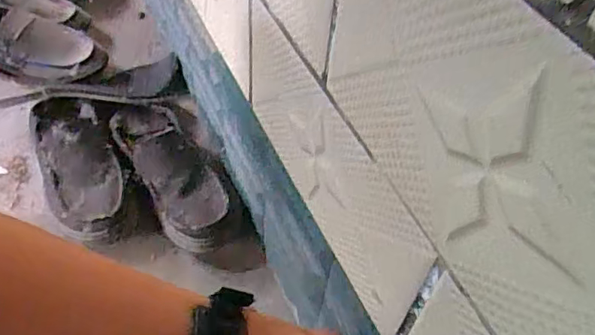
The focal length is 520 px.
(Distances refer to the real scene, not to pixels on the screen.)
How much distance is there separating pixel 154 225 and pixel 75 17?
0.451 metres

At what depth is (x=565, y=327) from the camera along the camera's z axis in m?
0.193

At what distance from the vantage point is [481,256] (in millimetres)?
228

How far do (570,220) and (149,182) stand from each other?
0.552m

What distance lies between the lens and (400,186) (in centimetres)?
27.8

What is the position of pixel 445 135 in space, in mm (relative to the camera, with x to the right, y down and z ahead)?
(65, -14, 225)

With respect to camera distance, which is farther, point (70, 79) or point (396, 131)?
point (70, 79)

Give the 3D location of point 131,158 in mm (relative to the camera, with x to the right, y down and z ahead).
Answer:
(-213, -11, 666)

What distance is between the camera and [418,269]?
0.964 feet

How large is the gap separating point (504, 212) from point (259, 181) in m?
0.362

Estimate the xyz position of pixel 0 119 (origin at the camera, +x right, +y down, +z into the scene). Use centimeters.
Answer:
(-43.3, -7.1, 75.4)

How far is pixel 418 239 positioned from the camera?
11.04 inches

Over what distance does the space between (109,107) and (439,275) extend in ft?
1.968

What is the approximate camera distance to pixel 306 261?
1.553 feet

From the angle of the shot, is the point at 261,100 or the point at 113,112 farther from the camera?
the point at 113,112

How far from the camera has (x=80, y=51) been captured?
81.0 centimetres

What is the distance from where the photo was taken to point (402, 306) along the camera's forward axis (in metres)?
0.331

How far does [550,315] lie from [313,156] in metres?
0.223

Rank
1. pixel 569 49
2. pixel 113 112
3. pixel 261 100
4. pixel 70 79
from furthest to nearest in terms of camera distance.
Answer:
pixel 70 79, pixel 113 112, pixel 261 100, pixel 569 49

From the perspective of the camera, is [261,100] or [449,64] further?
[261,100]

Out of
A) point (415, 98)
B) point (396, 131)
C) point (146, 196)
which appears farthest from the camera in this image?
point (146, 196)

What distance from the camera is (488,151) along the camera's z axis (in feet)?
0.666

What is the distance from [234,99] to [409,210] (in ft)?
1.055
